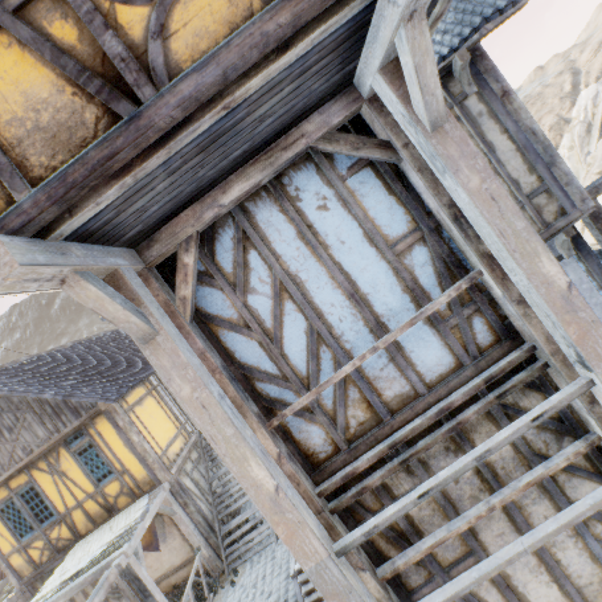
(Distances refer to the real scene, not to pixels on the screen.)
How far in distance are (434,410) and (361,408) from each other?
70 centimetres

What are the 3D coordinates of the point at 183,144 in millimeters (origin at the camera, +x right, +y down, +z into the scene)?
(-724, -955, 2515)

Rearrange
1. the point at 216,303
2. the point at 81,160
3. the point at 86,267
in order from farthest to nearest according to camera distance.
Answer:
1. the point at 216,303
2. the point at 86,267
3. the point at 81,160

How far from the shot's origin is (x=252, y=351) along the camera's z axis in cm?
431

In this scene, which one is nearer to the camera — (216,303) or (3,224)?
(3,224)

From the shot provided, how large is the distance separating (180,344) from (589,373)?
3.23 m

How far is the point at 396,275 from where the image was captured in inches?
168

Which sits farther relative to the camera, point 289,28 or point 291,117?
point 291,117

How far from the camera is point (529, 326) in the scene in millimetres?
3944

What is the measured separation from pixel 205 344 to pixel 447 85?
531 centimetres

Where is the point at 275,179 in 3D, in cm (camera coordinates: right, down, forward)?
(-26, -122, 417)

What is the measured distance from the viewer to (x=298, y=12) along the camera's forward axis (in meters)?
2.20

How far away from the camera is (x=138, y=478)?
1260 cm

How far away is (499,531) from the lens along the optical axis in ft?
14.7

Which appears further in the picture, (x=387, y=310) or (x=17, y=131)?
(x=387, y=310)

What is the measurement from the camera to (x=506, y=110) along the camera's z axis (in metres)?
6.31

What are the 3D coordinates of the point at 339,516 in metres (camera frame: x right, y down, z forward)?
(0.38, 2.19, 4.43)

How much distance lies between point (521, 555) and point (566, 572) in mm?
1480

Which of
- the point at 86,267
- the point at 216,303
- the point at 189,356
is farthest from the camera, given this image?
the point at 216,303

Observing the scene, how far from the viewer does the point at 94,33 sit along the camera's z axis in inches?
86.6

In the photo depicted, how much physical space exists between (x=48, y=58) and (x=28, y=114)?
32 centimetres

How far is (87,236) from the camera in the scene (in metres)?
2.91

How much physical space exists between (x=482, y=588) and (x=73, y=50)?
5796 mm
